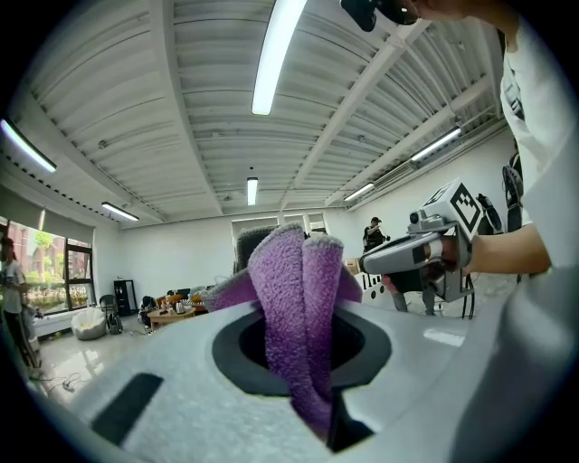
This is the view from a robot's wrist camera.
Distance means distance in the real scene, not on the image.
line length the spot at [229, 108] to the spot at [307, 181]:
242 cm
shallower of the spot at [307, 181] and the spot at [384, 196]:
the spot at [307, 181]
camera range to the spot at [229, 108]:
120 cm
